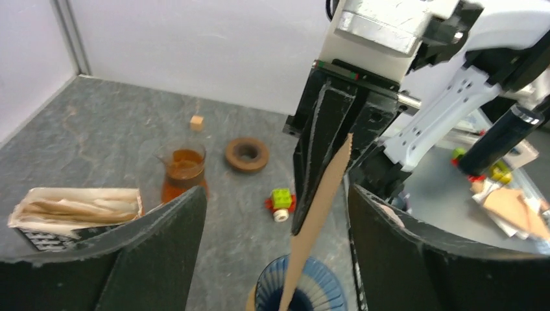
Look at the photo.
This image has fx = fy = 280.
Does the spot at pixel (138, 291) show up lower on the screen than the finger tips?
yes
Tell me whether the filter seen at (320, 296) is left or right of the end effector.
right
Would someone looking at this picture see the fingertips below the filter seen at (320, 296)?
no
